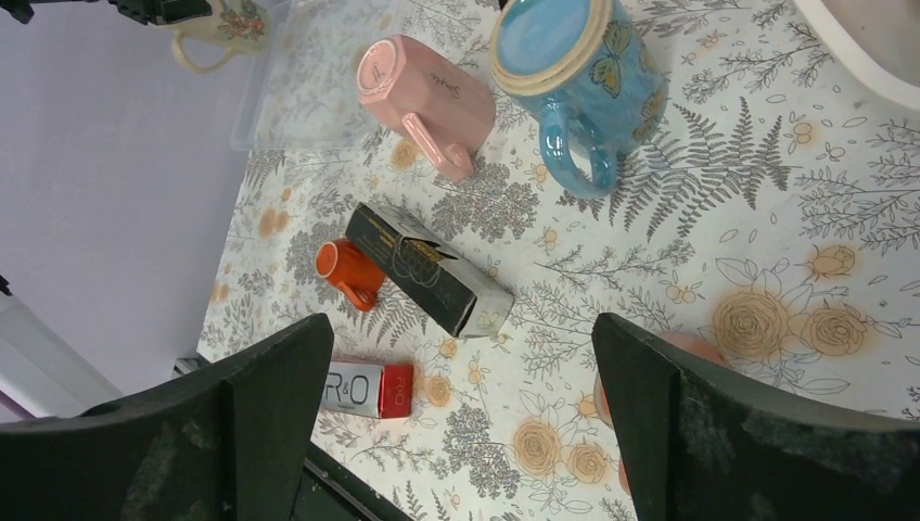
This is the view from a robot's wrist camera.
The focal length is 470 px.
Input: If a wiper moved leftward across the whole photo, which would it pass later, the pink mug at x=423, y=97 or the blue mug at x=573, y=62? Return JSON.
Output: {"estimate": "the pink mug"}
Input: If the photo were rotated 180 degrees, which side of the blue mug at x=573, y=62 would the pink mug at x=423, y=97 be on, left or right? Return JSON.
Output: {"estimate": "right"}
